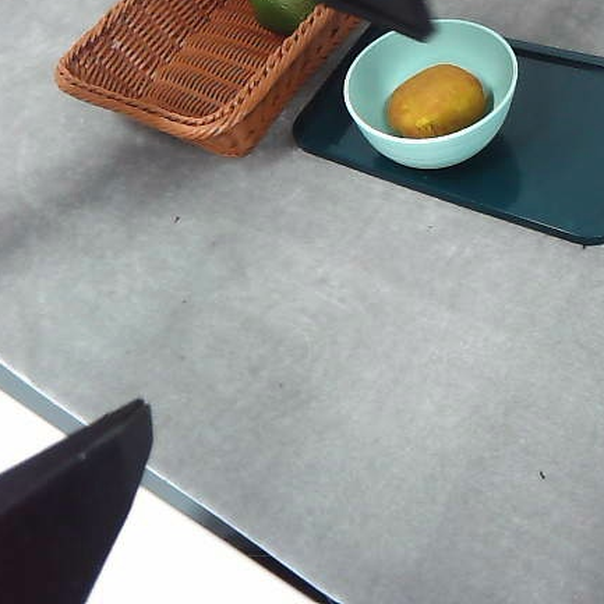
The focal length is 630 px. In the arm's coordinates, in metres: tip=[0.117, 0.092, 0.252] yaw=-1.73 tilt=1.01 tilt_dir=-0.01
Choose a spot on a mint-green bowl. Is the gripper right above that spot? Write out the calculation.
Mint-green bowl: pixel (430, 149)
Where the gripper would land: (491, 601)
Gap right in the picture ≈ -0.011 m
Gap up in the picture ≈ 0.263 m
Picture right, in the arm's axes = (cos(yaw), sin(yaw)) = (cos(-1.73), sin(-1.73)) = (-0.159, -0.987)
Picture up, in the arm's axes = (-sin(yaw), cos(yaw)) = (0.987, -0.159)
Move = gap right × picture right + gap up × picture up = -0.011 × (-0.159, -0.987) + 0.263 × (0.987, -0.159) = (0.261, -0.031) m
Goal = tip + move = (0.117, 0.092) + (0.261, -0.031) = (0.378, 0.061) m
Length of the move = √(0.261² + (-0.031)²) = 0.263 m
Lined up (within 0.02 m)? 0.263 ≥ 0.02, so no
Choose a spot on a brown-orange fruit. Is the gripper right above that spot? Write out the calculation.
Brown-orange fruit: pixel (437, 101)
Where the gripper would land: (491, 601)
Gap right in the picture ≈ -0.003 m
Gap up in the picture ≈ 0.305 m
Picture right, in the arm's axes = (cos(yaw), sin(yaw)) = (cos(-1.73), sin(-1.73)) = (-0.159, -0.987)
Picture up, in the arm's axes = (-sin(yaw), cos(yaw)) = (0.987, -0.159)
Move = gap right × picture right + gap up × picture up = -0.003 × (-0.159, -0.987) + 0.305 × (0.987, -0.159) = (0.302, -0.046) m
Goal = tip + move = (0.117, 0.092) + (0.302, -0.046) = (0.419, 0.046) m
Length of the move = √(0.302² + (-0.046)²) = 0.305 m
Lined up (within 0.02 m)? 0.305 ≥ 0.02, so no
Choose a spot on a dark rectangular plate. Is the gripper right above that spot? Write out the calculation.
Dark rectangular plate: pixel (580, 144)
Where the gripper would land: (491, 601)
Gap right in the picture ≈ 0.092 m
Gap up in the picture ≈ 0.286 m
Picture right, in the arm's axes = (cos(yaw), sin(yaw)) = (cos(-1.73), sin(-1.73)) = (-0.159, -0.987)
Picture up, in the arm's axes = (-sin(yaw), cos(yaw)) = (0.987, -0.159)
Move = gap right × picture right + gap up × picture up = 0.092 × (-0.159, -0.987) + 0.286 × (0.987, -0.159) = (0.268, -0.136) m
Goal = tip + move = (0.117, 0.092) + (0.268, -0.136) = (0.385, -0.044) m
Length of the move = √(0.268² + (-0.136)²) = 0.301 m
Lined up (within 0.02 m)? 0.301 ≥ 0.02, so no
